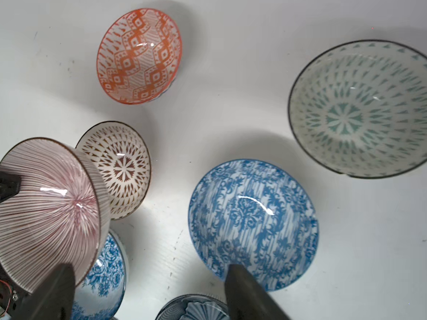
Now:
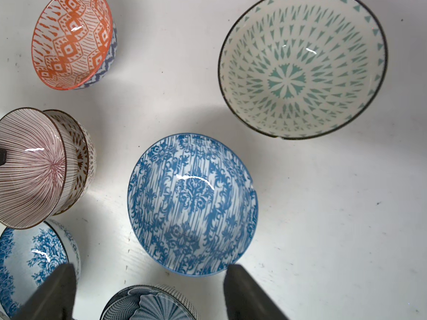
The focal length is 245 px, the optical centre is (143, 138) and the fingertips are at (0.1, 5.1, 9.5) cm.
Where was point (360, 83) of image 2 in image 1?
[422, 132]
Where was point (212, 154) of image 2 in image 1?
[270, 179]
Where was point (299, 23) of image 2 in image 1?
[364, 69]
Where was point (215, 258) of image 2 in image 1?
[270, 276]
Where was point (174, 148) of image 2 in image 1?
[234, 170]
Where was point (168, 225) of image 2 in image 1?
[220, 240]
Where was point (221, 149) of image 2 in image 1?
[284, 178]
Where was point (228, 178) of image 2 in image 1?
[282, 203]
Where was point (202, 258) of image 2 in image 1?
[256, 275]
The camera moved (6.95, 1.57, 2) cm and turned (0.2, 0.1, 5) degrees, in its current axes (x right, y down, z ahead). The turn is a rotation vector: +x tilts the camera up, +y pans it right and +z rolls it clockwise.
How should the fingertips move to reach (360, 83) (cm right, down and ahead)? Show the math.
In image 1: (422, 132)
Lens distortion: small
Corrected for the turn = (422, 132) rotated by (-0.2, -0.1, -5) degrees = (419, 109)
Parallax in x = 419 - 360 = 59 px
Pixels from centre = 419 - 143 = 276 px
Depth = (focal length * move right - pixels from centre * move ahead) / parallax = (245 * 6.95 - 276 * 2) / 59 = (1702.75 - 552) / 59 = 1150.75 / 59 = 19.5 cm
Right of the camera ~ 17.3 cm
Down from the camera ~ -4.1 cm
Offset = (right, down, depth) - fingertips = (17.3, -4.1, 19.5) - (0.1, 5.1, 9.5) = (17.2, -9.2, 10.0) cm
Is that point where the fingertips would close? no
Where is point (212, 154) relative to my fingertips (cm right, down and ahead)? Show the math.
In image 1: (270, 179)
Lens distortion: small
Corrected for the turn = (270, 179) rotated by (-0.2, -0.1, -5) degrees = (273, 169)
Parallax in x = 273 - 212 = 61 px
Pixels from centre = 273 - 143 = 130 px
Depth = (focal length * move right - pixels from centre * move ahead) / parallax = (245 * 6.95 - 130 * 2) / 61 = (1702.75 - 260) / 61 = 1442.75 / 61 = 23.7 cm
Right of the camera ~ 6.7 cm
Down from the camera ~ 1.4 cm
Offset = (right, down, depth) - fingertips = (6.7, 1.4, 23.7) - (0.1, 5.1, 9.5) = (6.6, -3.7, 14.2) cm
Is that point where the fingertips would close? no
